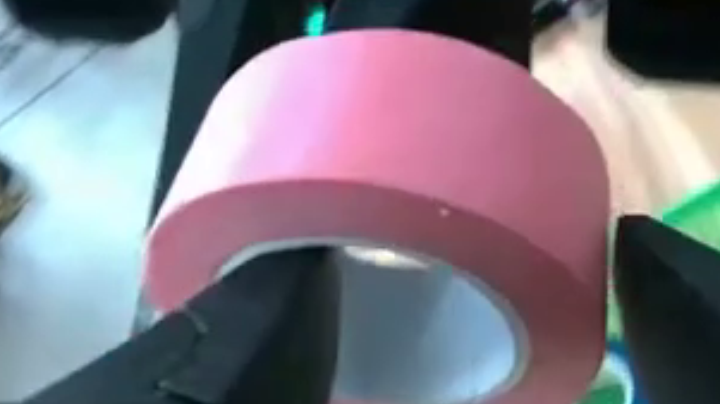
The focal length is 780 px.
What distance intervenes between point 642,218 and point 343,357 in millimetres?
51

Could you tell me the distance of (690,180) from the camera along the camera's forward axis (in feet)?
1.318

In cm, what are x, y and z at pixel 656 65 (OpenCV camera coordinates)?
(6.7, -3.1, 16.9)

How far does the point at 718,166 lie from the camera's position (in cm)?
39.5

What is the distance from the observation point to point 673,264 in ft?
0.282

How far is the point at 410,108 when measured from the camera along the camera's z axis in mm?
88

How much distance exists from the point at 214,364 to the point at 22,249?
3740 millimetres

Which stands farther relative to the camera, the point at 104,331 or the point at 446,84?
the point at 104,331

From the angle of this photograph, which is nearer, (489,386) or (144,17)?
(489,386)

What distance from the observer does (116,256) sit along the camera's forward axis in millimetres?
2870

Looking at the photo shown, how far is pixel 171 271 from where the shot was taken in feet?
0.324

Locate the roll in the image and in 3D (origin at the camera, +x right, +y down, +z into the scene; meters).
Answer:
(376, 170), at (0.002, -0.003, 0.083)

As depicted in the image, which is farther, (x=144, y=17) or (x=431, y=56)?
(x=144, y=17)

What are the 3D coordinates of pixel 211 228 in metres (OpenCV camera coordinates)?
(-0.017, 0.003, 0.092)

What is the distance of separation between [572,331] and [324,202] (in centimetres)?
3.5

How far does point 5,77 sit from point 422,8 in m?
4.986

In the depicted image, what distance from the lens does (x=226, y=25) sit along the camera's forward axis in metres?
0.132

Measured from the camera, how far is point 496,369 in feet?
0.361
